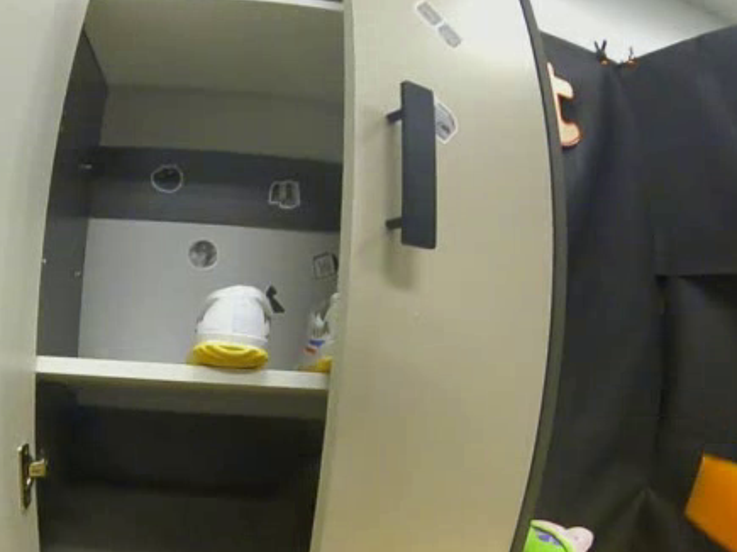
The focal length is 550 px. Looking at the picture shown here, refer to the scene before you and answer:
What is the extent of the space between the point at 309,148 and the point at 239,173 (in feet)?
0.347

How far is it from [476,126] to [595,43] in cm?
117.3

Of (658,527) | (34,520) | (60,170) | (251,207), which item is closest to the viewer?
(34,520)

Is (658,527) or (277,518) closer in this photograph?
(277,518)

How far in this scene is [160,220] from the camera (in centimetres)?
68.6

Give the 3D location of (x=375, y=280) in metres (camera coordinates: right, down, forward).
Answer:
(0.005, 0.003, 0.396)

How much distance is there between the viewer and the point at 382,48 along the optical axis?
42.6 cm

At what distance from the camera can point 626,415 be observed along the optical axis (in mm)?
1171

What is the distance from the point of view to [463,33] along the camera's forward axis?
48.9 cm

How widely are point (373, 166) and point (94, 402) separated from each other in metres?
0.500

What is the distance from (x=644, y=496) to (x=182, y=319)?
1.233 m

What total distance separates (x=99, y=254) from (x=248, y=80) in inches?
13.38

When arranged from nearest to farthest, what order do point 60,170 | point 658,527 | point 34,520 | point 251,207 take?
point 34,520 → point 60,170 → point 251,207 → point 658,527

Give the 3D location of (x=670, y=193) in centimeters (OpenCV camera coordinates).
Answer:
(75.5, -26.7, 118.4)

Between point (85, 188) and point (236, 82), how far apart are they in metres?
0.264

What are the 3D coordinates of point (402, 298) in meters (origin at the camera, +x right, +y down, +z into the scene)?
(0.026, 0.019, 0.411)

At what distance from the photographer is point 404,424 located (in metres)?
0.407

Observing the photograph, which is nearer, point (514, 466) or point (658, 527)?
point (514, 466)

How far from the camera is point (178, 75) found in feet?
2.170

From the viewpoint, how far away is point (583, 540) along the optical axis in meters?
0.704

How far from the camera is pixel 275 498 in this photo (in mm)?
646

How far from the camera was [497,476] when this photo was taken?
1.567ft

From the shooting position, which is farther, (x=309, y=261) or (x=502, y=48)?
(x=309, y=261)
